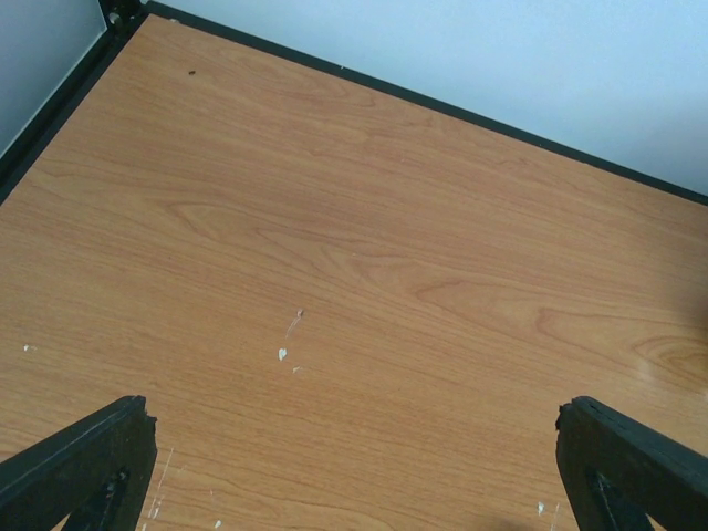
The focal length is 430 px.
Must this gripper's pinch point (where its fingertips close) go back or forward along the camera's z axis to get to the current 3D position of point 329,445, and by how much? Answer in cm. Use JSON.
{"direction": "forward", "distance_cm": 18.8}

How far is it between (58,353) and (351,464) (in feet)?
0.656

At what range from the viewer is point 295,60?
45.3 cm

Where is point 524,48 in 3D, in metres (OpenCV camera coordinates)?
(0.165, -0.206, 0.404)

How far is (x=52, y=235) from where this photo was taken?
304 millimetres

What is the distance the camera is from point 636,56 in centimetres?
38.7

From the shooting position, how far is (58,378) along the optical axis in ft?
0.871

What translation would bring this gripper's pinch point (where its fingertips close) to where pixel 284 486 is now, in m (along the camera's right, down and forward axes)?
(-0.042, 0.101, 0.171)

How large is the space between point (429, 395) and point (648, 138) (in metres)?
0.377

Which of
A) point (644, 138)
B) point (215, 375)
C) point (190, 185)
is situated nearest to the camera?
point (215, 375)

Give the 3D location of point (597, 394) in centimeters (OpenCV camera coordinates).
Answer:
(19.7, 10.1, 34.1)

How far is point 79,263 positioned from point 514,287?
0.338 meters

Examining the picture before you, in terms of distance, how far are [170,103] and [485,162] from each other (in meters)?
0.298

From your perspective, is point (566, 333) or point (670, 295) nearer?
point (566, 333)

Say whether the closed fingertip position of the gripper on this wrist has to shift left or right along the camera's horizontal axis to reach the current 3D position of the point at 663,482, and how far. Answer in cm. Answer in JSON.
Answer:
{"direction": "right", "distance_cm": 4.5}

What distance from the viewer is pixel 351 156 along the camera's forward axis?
39.4cm

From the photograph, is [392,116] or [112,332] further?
[392,116]

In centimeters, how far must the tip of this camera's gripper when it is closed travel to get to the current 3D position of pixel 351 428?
20.9

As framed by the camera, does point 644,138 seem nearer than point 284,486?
No

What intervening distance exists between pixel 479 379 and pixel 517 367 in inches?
1.38

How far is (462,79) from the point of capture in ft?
1.471

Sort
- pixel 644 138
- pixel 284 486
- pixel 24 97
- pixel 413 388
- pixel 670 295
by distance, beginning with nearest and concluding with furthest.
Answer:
pixel 284 486 → pixel 413 388 → pixel 24 97 → pixel 670 295 → pixel 644 138

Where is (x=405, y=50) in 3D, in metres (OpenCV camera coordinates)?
(0.056, -0.219, 0.436)

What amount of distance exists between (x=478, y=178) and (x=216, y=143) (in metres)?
0.244

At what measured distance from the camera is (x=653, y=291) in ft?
1.316

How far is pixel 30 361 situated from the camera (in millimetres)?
267

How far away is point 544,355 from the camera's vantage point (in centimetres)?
34.6
